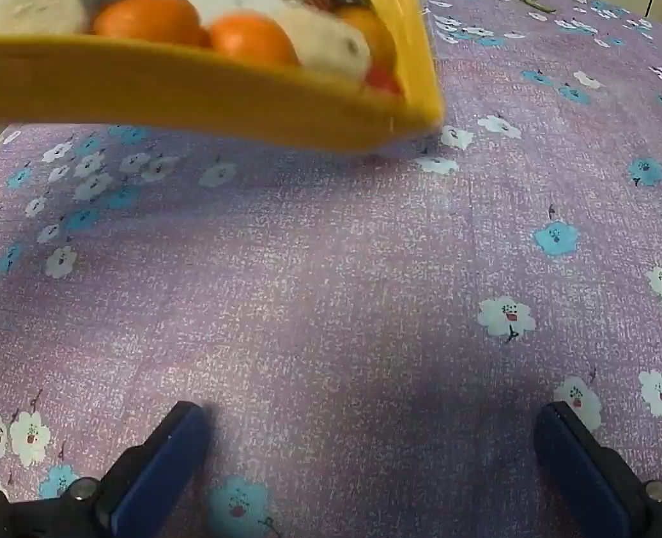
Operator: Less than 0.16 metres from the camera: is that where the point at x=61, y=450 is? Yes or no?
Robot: yes
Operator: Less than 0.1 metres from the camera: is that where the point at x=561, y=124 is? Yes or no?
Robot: no
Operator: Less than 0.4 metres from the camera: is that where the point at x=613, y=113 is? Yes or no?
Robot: yes
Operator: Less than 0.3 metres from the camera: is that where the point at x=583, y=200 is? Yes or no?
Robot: yes
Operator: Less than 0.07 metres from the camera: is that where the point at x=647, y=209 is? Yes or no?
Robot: no
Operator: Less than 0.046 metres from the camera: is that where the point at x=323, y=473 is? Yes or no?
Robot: no
